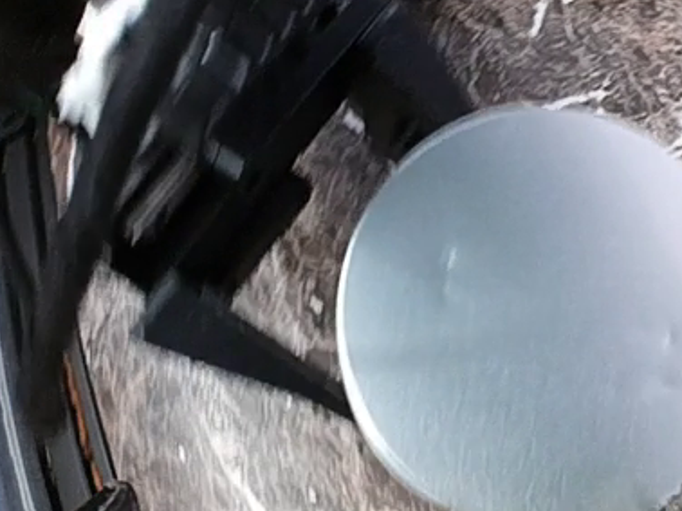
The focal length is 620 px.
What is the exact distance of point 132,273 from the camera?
16.3cm

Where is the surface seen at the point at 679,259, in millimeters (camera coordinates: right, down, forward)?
(65, 1, 108)

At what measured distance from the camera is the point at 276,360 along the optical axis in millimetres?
153

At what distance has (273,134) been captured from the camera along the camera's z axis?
159 millimetres

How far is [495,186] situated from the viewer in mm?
118

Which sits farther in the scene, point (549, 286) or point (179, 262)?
point (179, 262)

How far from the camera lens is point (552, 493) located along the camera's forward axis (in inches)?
3.93

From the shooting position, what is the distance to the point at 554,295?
0.110 m

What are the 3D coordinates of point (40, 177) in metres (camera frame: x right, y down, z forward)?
(-0.205, -0.049, 0.386)

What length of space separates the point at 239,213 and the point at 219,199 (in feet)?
0.037

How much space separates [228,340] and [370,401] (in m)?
0.053

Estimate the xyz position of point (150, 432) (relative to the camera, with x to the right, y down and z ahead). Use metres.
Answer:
(-0.101, 0.094, 0.310)

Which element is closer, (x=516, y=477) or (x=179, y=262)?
(x=516, y=477)

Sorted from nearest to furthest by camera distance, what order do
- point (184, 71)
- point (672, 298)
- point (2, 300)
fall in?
1. point (184, 71)
2. point (672, 298)
3. point (2, 300)

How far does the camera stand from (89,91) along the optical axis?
11.1cm

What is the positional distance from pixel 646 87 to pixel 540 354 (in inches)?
11.19

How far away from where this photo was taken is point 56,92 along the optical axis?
18.0 cm

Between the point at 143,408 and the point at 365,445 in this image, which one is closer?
the point at 365,445

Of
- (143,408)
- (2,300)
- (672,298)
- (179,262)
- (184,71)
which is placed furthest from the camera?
(2,300)

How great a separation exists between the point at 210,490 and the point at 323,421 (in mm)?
69

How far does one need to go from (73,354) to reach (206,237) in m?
0.213

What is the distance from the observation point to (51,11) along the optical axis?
160mm

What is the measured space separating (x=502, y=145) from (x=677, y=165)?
0.122 feet
